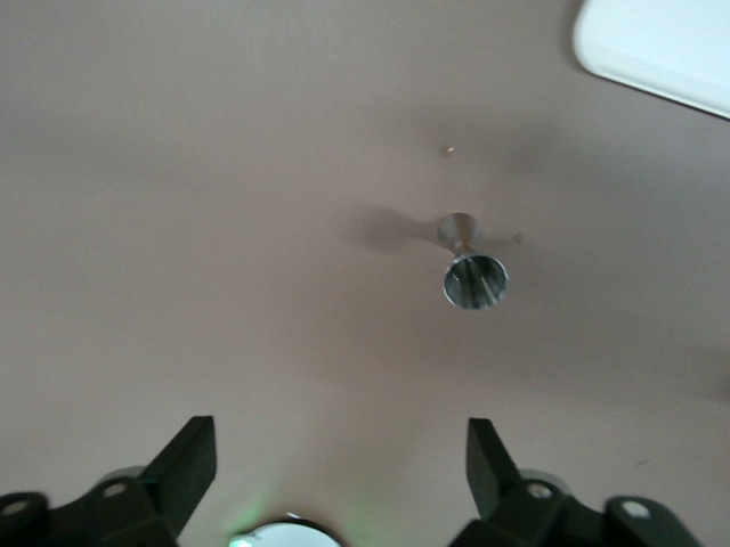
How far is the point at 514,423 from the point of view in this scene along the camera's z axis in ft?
1.752

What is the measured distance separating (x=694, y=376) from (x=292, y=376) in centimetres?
45.8

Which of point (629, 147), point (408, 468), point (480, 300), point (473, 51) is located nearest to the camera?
point (480, 300)

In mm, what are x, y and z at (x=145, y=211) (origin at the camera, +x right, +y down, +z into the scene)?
(-225, -68, 443)

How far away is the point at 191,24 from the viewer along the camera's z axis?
371mm

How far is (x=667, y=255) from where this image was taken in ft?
1.433

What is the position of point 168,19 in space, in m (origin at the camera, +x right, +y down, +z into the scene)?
(-0.169, -0.219, 0.370)

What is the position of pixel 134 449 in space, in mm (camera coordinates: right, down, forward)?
(-313, 228, 584)

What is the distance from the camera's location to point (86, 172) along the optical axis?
0.429 m

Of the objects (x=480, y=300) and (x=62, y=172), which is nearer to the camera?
(x=480, y=300)

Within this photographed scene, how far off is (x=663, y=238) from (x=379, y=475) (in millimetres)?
434

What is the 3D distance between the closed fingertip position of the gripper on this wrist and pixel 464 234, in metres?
0.305

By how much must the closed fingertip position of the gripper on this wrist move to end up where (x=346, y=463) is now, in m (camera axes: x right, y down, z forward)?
(-0.019, 0.179, 0.411)

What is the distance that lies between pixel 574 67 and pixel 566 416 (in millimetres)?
382

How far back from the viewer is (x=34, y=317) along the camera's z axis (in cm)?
50.2

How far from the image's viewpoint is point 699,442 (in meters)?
0.534

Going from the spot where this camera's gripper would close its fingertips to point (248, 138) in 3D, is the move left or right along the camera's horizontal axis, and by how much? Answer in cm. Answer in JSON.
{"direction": "left", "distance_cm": 10.1}

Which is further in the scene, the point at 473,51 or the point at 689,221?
the point at 689,221

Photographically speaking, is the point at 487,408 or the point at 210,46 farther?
the point at 487,408

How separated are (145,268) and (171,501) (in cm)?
40.2

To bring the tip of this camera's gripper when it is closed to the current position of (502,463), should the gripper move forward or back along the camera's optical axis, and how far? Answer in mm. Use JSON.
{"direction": "back", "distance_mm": 45}

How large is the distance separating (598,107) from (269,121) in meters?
0.292

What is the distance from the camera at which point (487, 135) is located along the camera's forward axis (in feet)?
1.306

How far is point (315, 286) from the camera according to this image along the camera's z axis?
47.0 cm

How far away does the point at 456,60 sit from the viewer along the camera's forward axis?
1.225ft

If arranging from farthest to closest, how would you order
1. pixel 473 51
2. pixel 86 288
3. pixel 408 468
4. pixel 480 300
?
pixel 408 468
pixel 86 288
pixel 473 51
pixel 480 300

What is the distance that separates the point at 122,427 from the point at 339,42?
529mm
